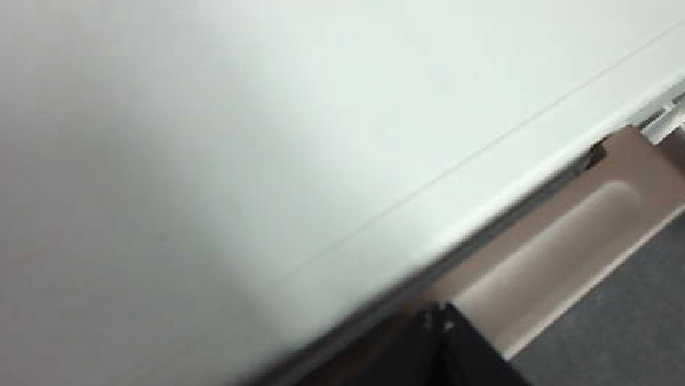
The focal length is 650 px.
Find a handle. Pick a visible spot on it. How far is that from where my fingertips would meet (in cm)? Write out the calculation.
Where the fingertips would meet: pixel (443, 352), depth ≈ 12.3 cm
Handle: pixel (587, 238), depth ≈ 15.5 cm
Ahead = object depth − fingertip depth = 15.5 − 12.3 = 3.2 cm
Right of the fingertips ≈ 3.5 cm
Down from the fingertips ≈ -1.9 cm
Total distance = √(ahead² + right² + down²) = √(3.2² + 3.5² + (-1.9)²) = 5.1 cm
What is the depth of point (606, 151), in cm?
16.8
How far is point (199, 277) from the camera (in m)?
0.12
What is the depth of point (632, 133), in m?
0.17
